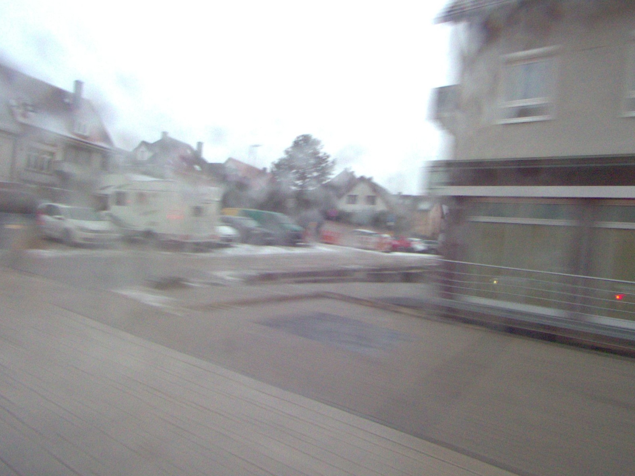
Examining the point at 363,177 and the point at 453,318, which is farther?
the point at 363,177

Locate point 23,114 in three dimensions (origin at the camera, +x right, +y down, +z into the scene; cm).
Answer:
(-2557, -1034, 3324)

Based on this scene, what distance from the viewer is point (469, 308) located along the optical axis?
8.38 metres

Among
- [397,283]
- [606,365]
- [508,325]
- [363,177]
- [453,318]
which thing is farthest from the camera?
[363,177]

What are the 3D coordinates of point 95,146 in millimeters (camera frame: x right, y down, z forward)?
(-22114, -8731, 38339)

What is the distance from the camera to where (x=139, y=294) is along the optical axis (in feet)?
23.8

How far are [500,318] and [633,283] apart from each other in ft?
7.25

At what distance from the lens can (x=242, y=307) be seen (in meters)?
7.48

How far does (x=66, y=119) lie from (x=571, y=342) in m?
43.8

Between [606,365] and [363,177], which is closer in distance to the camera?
[606,365]

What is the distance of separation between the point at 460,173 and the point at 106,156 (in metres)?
40.0

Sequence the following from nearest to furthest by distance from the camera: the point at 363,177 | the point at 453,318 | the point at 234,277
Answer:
1. the point at 453,318
2. the point at 234,277
3. the point at 363,177

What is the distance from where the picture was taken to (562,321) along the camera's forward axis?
796 cm

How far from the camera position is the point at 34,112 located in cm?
3450

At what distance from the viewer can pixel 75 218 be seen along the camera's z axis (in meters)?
13.9

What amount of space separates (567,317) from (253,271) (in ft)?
26.0

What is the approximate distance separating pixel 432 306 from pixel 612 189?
4.20 meters

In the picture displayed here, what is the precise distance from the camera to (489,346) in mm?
6722

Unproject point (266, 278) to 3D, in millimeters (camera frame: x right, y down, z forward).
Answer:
(-1470, 1125, 11162)

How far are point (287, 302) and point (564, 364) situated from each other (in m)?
5.06

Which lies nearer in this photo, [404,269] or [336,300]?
[336,300]

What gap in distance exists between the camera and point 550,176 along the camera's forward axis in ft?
29.0

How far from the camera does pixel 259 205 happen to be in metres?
38.5
